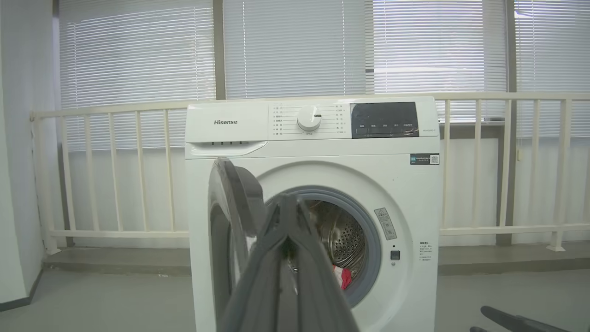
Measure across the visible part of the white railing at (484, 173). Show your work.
True span ≈ 87.8 cm
Endpoints: (484, 92), (484, 234)
Apparent span = 234 - 92 = 142 px
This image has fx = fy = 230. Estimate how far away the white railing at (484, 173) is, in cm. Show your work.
Distance = focal length * true span / apparent span = 230 * 87.8 / 142 = 142.2 cm
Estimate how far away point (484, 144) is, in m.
1.46
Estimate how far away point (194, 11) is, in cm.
137.1
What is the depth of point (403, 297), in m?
0.52
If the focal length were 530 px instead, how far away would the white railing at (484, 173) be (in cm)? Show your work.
Distance = focal length * true span / apparent span = 530 * 87.8 / 142 = 327.7 cm
